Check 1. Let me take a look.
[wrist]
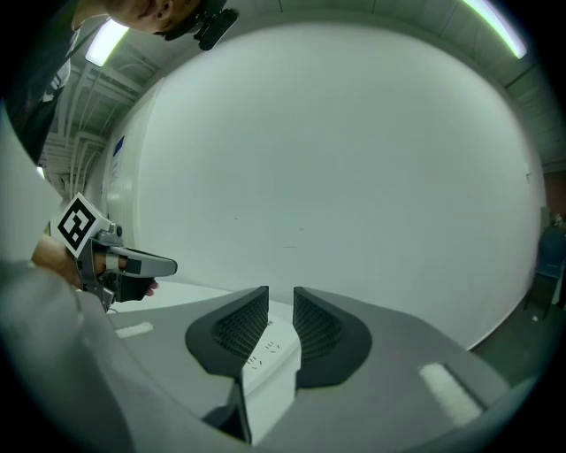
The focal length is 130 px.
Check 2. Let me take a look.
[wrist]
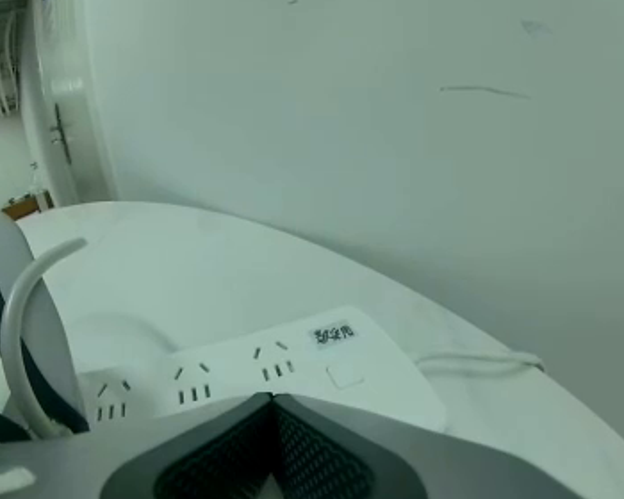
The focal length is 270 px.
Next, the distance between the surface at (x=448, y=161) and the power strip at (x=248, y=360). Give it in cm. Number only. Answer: 20.0
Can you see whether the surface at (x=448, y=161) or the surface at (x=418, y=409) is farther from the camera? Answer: surface at (x=448, y=161)
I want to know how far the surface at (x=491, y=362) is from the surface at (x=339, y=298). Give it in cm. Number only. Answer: 12.3
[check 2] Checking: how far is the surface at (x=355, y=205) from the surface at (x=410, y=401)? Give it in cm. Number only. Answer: 18.5
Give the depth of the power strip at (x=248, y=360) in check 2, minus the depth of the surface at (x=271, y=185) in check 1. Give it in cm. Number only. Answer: -23.2
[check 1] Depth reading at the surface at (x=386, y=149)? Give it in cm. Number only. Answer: 29.4
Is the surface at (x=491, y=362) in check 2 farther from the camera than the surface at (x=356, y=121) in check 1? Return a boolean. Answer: False
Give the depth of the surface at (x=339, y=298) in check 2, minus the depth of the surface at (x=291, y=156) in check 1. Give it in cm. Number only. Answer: -12.8
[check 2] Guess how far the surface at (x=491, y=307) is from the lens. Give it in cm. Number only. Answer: 21.4
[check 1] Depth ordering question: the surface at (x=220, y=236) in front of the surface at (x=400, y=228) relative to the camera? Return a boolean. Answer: False
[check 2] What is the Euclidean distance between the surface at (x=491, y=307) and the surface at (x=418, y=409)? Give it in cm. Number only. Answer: 14.8
